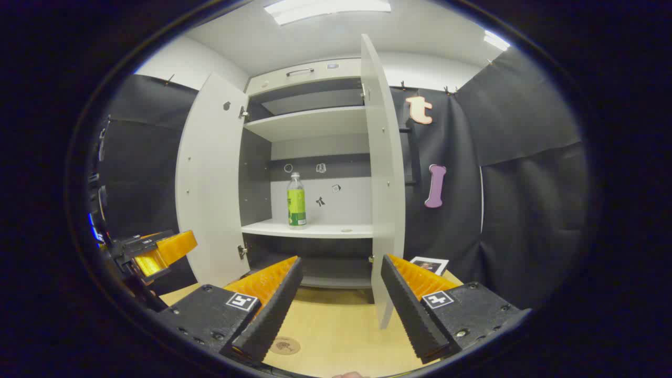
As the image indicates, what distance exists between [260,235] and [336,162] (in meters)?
0.529

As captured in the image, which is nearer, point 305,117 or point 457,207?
point 305,117

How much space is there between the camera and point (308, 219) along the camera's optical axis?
0.798m

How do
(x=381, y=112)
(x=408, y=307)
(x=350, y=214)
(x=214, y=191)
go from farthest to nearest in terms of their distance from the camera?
1. (x=350, y=214)
2. (x=214, y=191)
3. (x=381, y=112)
4. (x=408, y=307)

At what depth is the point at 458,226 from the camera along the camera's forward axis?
89.4 cm

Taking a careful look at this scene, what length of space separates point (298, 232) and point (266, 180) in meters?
0.395

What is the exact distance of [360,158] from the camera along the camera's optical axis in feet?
2.476

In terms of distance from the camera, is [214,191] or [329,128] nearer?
[214,191]

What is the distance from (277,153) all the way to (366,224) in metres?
0.603

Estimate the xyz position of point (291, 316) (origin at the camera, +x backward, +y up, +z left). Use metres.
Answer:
(-0.441, -0.514, 0.167)

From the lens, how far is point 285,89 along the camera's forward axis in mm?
550

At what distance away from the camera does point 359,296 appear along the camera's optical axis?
58.2cm

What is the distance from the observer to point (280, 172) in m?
0.825

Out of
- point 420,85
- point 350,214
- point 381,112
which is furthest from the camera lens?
point 420,85

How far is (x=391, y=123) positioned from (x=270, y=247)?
0.835 metres

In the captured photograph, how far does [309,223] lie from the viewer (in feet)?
2.376

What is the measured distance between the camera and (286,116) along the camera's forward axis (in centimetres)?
53.5

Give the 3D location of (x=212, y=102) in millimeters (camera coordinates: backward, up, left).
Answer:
(-353, 334, 401)

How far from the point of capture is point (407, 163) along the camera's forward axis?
96.9 centimetres

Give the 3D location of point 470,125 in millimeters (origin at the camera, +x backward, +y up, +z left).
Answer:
(-841, 554, -964)

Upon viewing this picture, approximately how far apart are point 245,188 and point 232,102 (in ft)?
1.321

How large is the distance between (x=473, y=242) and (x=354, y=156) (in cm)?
105.2

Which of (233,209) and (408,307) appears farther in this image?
(233,209)
